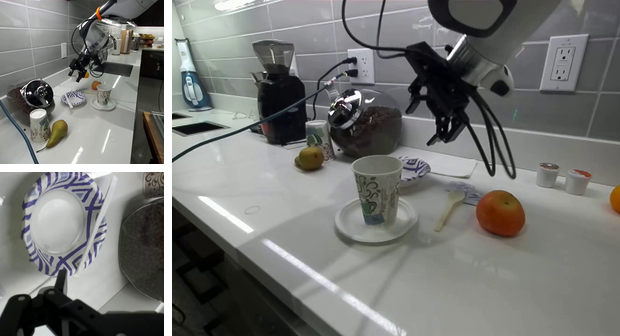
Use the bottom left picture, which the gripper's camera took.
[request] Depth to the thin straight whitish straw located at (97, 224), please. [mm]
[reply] 287
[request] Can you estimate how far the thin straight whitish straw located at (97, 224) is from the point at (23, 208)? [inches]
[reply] 5.3
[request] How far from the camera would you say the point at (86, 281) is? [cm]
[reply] 33.3
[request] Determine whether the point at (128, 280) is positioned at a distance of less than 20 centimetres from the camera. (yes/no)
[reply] No.
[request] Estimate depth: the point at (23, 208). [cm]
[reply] 18.8
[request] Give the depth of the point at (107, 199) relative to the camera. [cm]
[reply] 28.4
